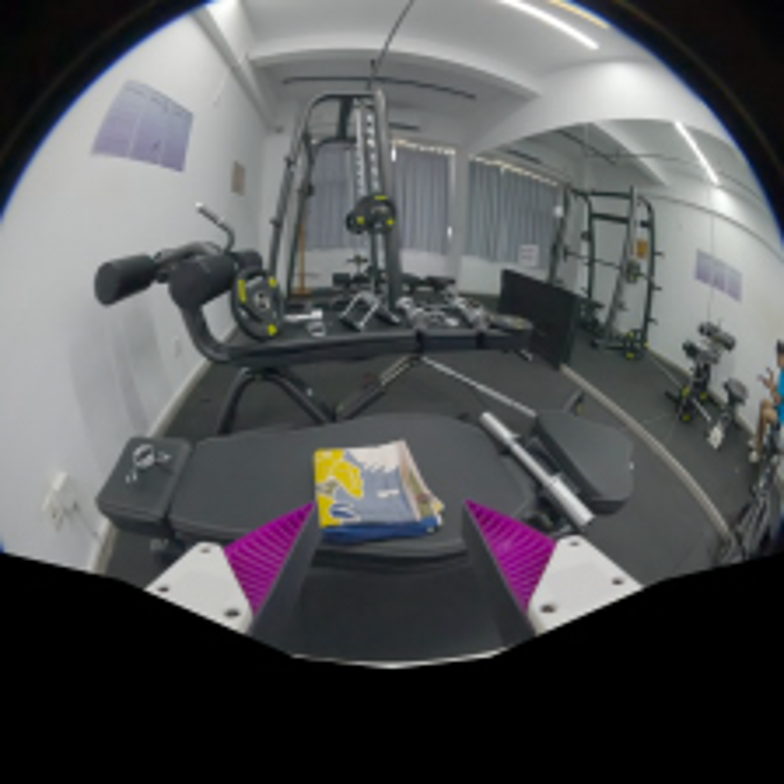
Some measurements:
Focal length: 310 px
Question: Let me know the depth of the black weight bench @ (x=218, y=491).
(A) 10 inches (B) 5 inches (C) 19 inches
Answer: (C) 19 inches

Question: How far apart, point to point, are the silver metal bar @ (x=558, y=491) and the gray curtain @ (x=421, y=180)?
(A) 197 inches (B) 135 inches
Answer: (A) 197 inches

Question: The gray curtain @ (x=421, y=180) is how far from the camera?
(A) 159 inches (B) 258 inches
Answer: (A) 159 inches

